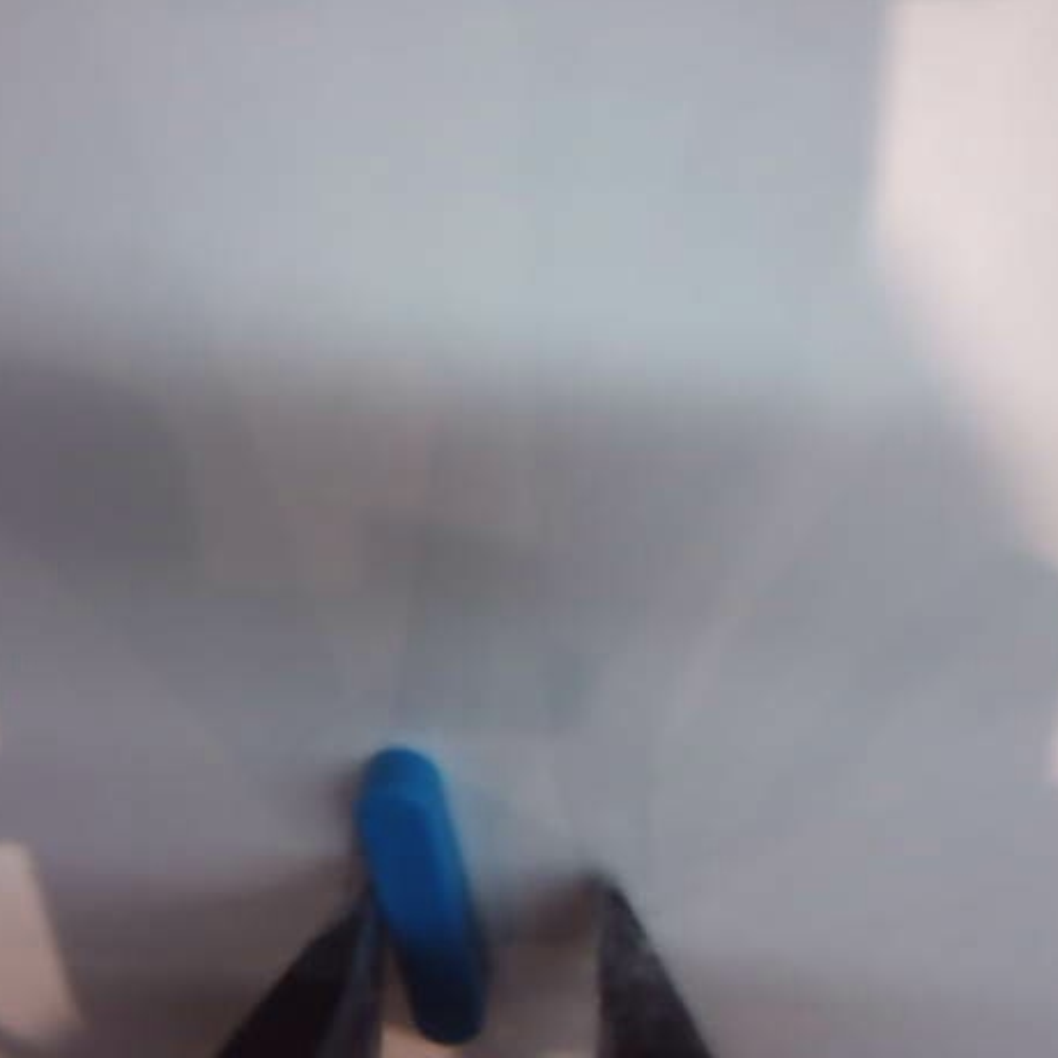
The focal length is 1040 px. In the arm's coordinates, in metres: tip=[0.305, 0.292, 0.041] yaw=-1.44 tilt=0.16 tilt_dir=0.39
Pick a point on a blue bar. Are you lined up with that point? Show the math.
Blue bar: pixel (417, 886)
Where the gripper would land: (488, 909)
Error right in the picture ≈ -0.006 m
Error up in the picture ≈ 0.006 m
Picture right, in the arm's axes = (cos(yaw), sin(yaw)) = (cos(-1.44), sin(-1.44)) = (0.130, -0.991)
Picture up, in the arm's axes = (-sin(yaw), cos(yaw)) = (0.991, 0.130)
Move = error right × picture right + error up × picture up = -0.006 × (0.130, -0.991) + 0.006 × (0.991, 0.130) = (0.005, 0.007) m
Target = tip + move = (0.305, 0.292) + (0.005, 0.007) = (0.310, 0.299) m
Length of the move = √(0.005² + 0.007²) = 0.009 m
Lined up (within 0.02 m)? 0.009 < 0.02, so yes
